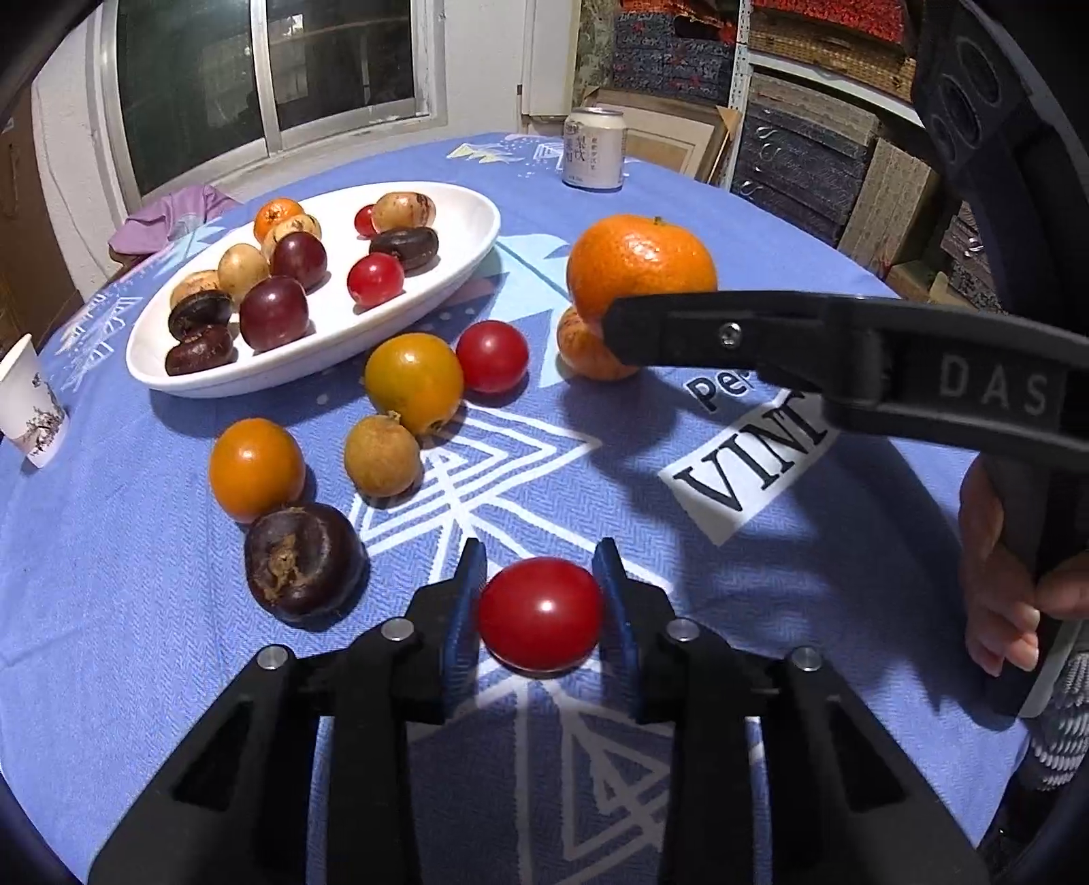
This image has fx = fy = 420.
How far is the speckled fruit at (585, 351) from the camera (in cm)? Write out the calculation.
Actual size ≈ 3.4 cm
Edge pixels: (557, 325), (616, 381)
Apparent size = √((616 − 557)² + (381 − 325)²) = 81 px
Depth = focal length × actual size ÷ apparent size = 420 × 3.4 ÷ 81 = 17.6 cm
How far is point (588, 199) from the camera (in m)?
0.352
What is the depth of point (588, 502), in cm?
14.4
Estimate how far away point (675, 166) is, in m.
1.014
